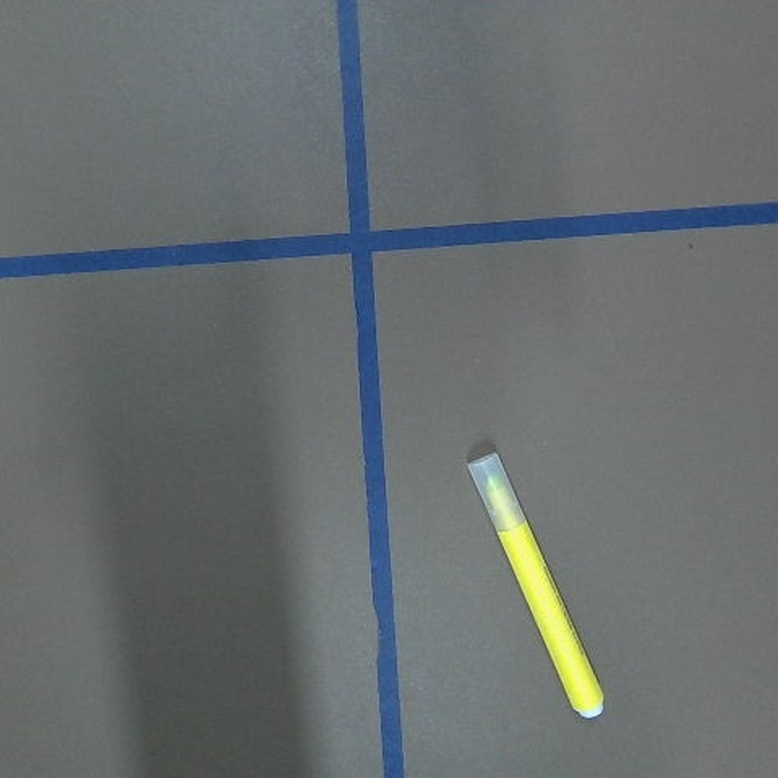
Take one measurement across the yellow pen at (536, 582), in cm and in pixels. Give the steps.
Actual size ≈ 13.9 cm
Endpoints: (481, 456), (595, 716)
Apparent size = sqrt((595 - 481)^2 + (716 - 456)^2) = 284 px
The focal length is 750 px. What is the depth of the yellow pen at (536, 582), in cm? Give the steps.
Distance = focal length * actual size / apparent size = 750 * 13.9 / 284 = 36.7 cm
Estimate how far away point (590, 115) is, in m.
0.364
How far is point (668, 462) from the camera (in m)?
0.368
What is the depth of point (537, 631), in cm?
37.1
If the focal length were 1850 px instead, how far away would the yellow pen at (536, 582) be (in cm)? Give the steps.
Distance = focal length * actual size / apparent size = 1850 * 13.9 / 284 = 90.5 cm
